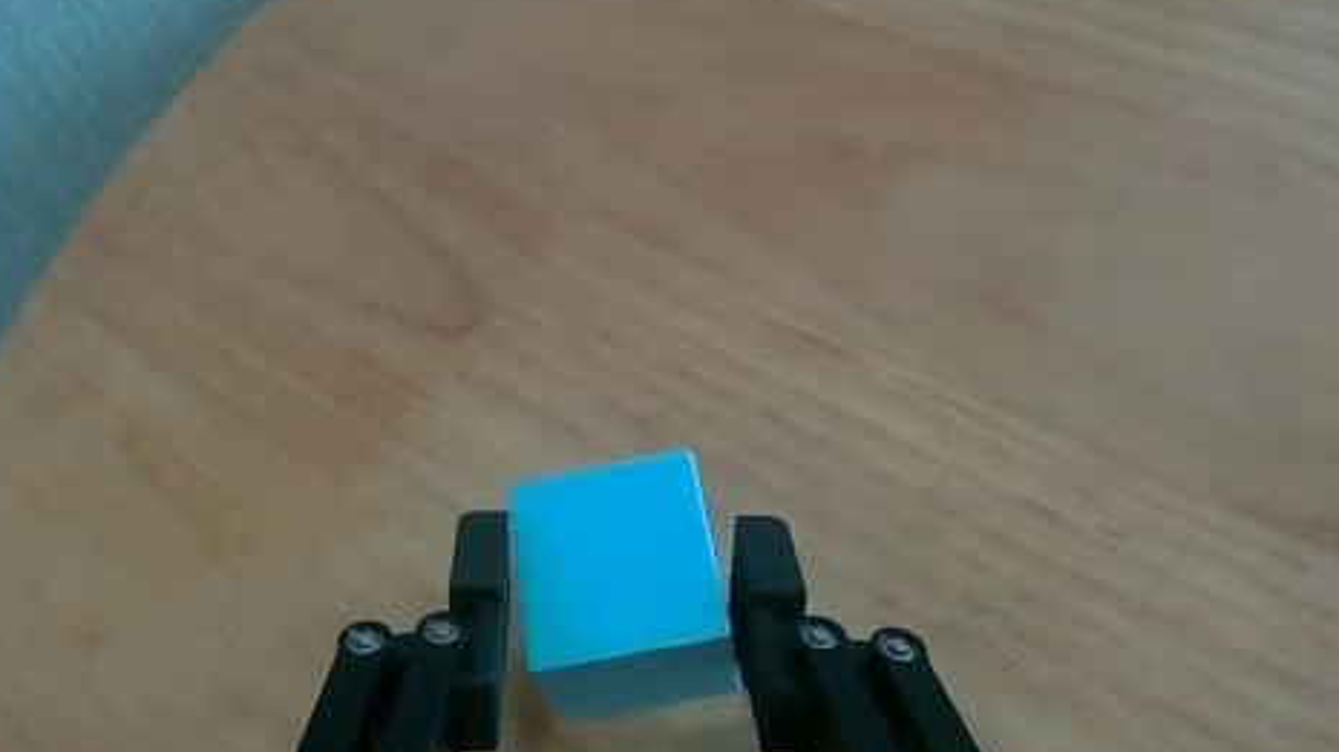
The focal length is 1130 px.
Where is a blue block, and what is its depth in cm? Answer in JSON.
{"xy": [626, 623], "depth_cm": 15.6}
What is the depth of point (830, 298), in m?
0.22
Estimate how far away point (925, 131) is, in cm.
24.0
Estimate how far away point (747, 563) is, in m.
0.16
